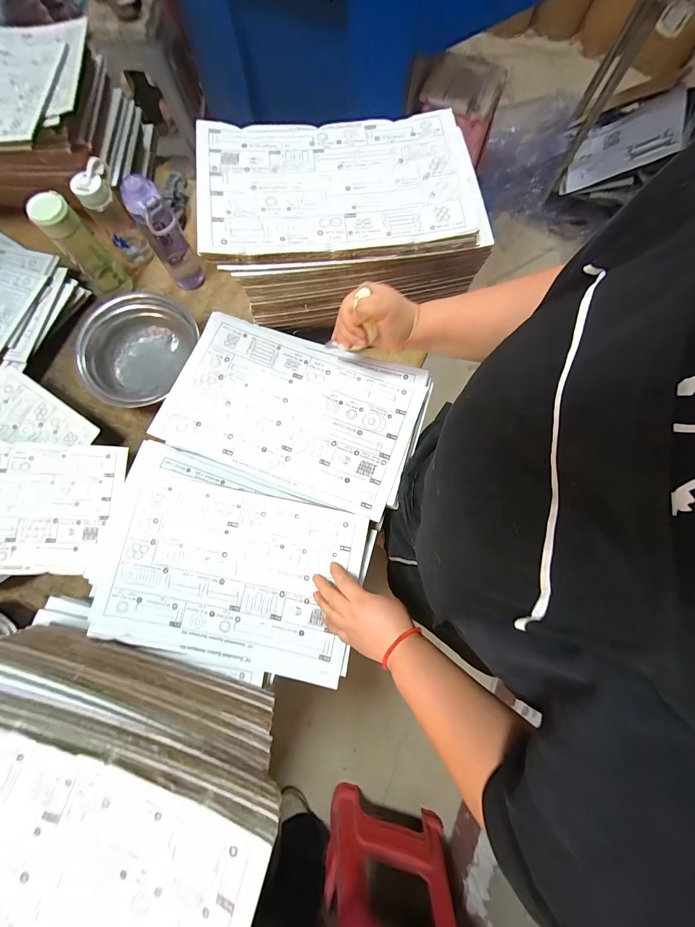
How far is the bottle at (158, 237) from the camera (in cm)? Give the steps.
Edge pixels: (127, 176), (199, 287)
Physical size ≈ 28.0 cm
Apparent size = √((199 − 127)² + (287 − 176)²) = 132 px
Focal length ≈ 310 px
Distance = focal length × physical size ÷ apparent size = 310 × 28.0 ÷ 132 = 65.8 cm
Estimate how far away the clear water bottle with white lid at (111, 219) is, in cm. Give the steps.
Edge pixels: (82, 171), (145, 265)
Physical size ≈ 25.5 cm
Apparent size = √((145 − 82)² + (265 − 171)²) = 113 px
Distance = focal length × physical size ÷ apparent size = 310 × 25.5 ÷ 113 = 70.0 cm
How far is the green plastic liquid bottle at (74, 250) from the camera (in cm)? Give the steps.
Edge pixels: (35, 195), (120, 293)
Physical size ≈ 27.5 cm
Apparent size = √((120 − 35)² + (293 − 195)²) = 130 px
Distance = focal length × physical size ÷ apparent size = 310 × 27.5 ÷ 130 = 65.6 cm
